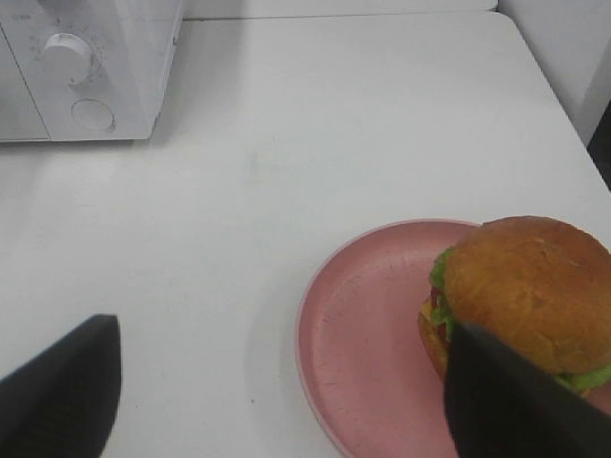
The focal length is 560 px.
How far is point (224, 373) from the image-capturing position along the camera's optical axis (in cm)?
38.2

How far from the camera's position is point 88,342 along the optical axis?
9.8 centimetres

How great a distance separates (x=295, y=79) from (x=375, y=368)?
34.4 cm

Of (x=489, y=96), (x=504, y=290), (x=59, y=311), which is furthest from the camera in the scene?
(x=489, y=96)

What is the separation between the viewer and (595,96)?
1.808 feet

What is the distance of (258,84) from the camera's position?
1.965ft

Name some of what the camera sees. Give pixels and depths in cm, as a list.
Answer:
- glossy golden-brown burger [533, 301]: 30.4 cm
- desk [300, 131]: 54.6 cm

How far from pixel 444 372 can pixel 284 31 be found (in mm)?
461

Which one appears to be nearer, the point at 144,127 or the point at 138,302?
the point at 138,302

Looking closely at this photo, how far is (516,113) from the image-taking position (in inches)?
22.11

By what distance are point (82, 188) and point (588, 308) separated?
40.6 cm

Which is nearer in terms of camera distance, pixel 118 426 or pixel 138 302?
pixel 118 426

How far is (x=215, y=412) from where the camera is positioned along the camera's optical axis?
365mm

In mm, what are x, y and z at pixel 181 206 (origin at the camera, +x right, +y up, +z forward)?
(-107, 19, 483)

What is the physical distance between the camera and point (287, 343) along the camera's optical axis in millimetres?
396

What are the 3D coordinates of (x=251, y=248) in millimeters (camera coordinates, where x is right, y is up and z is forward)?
(-43, -15, 452)

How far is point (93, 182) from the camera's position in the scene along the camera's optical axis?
0.504m

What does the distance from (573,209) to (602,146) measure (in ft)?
0.500
